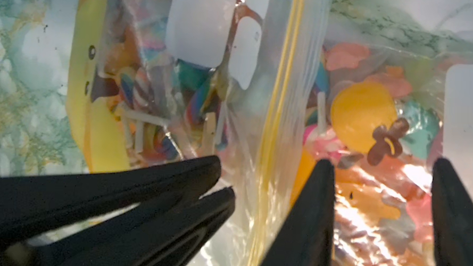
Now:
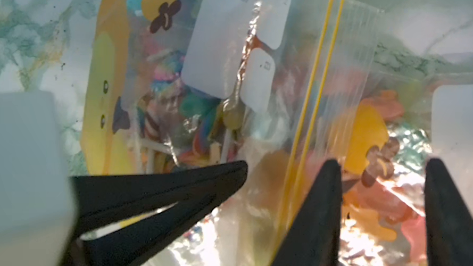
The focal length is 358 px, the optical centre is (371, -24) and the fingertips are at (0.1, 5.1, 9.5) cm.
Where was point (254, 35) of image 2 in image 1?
[243, 2]
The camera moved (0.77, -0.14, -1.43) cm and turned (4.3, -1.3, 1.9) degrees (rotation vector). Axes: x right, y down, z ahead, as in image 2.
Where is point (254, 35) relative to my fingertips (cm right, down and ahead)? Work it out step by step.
Same point in image 1: (243, 2)
Lens distortion: small
Without the rotation = (243, 2) rotated by (-4.3, 1.3, -1.9) degrees = (252, 33)
Disparity in x = 252 − 254 = -2 px, too small to triangulate
Depth by eye ≈ 17.3 cm
Right of the camera ≈ -5.7 cm
Down from the camera ≈ 2.7 cm
From the fingertips = (right, down, depth) − fingertips = (-5.7, 2.7, 17.3) − (0.1, 5.1, 9.5) = (-5.8, -2.4, 7.8) cm
Between the fingers? no
